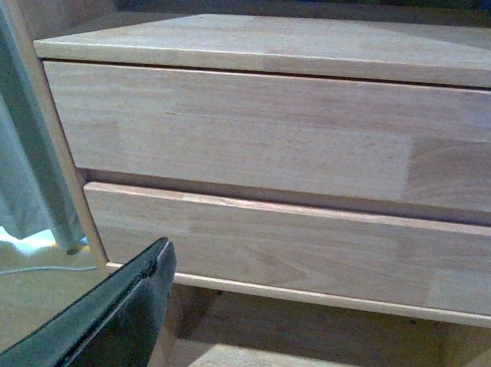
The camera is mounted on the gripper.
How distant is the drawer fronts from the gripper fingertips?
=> around 302 millimeters
